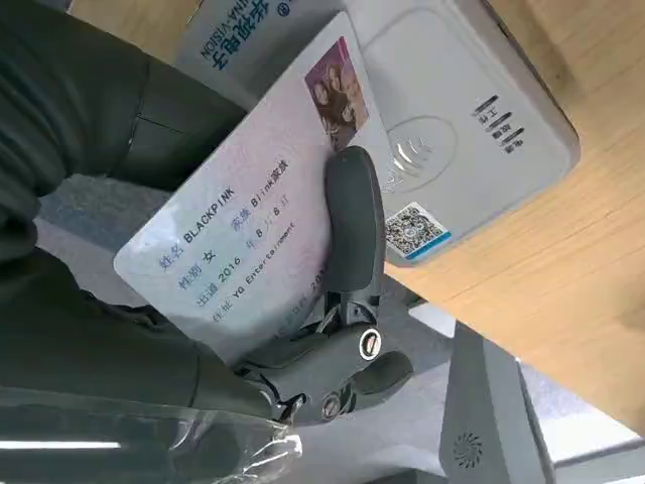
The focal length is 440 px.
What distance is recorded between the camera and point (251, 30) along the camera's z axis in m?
0.118

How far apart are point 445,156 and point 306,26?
6.0 cm

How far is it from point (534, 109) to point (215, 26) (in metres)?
0.096

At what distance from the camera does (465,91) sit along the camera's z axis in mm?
128

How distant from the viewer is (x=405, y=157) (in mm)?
144

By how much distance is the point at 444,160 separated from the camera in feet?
0.474

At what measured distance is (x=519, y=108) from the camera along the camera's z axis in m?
0.130

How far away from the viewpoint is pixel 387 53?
4.80 inches

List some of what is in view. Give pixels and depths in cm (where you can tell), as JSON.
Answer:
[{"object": "white card sensor", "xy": [476, 121], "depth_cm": 13.4}, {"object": "white ID card", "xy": [248, 216]}]

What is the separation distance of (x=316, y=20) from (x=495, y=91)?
0.056 m

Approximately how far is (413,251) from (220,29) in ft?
0.346

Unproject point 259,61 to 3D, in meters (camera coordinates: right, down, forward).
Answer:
(-0.018, -0.051, 0.124)

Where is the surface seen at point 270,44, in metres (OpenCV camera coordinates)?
(-0.014, -0.054, 0.121)

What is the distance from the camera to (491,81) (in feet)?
0.411

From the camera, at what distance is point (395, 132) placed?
13.8 cm
